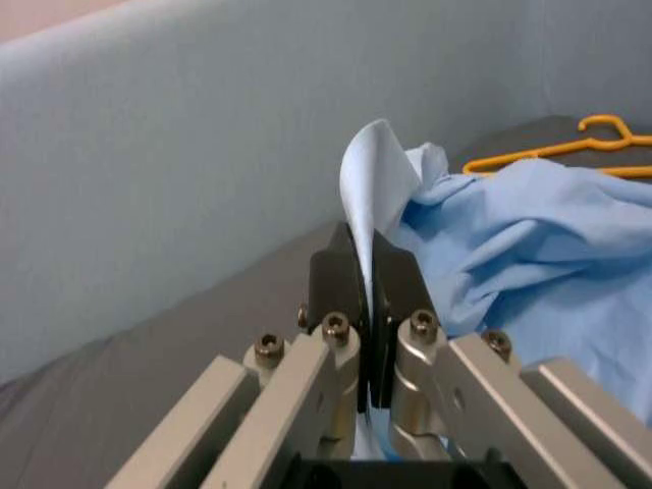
> which one is more distant the spot at <535, 269> or the spot at <277, 275>
The spot at <277, 275>
> Tell me the distance between the camera and the spot at <68, 331>. In centimetres, please.
55.2 cm
> The spot at <211, 271> is how far from the camera? In centimetres, please.
60.8 cm
> How far from the camera would you say the spot at <103, 186> is? In centimetres, please.
52.2 cm
> Report the depth value at the spot at <222, 302>. In centimetres, please.
53.7 cm
> Is distance camera to the spot at <146, 102> smaller than 73 cm? (yes/no)
Yes
